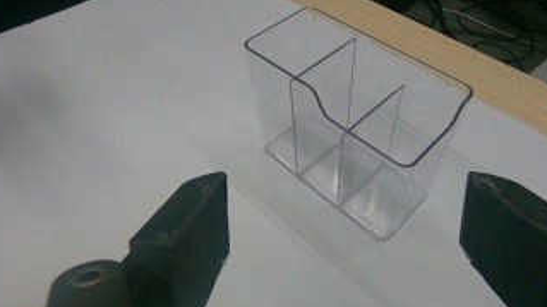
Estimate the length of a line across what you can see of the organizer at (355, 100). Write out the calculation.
True size ≈ 11.2 cm
Edges: (305, 182), (377, 39)
Size in pixels = √((377 - 305)² + (182 - 39)²) = 160 px
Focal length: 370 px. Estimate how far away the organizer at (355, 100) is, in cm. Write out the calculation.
Distance from the camera = focal length × true size / size in pixels = 370 × 11.2 / 160 = 25.9 cm
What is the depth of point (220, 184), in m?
0.094
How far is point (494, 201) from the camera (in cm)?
8.4
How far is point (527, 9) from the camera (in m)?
1.583
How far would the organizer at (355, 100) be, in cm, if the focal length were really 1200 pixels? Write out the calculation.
Distance from the camera = focal length × true size / size in pixels = 1200 × 11.2 / 160 = 84.0 cm
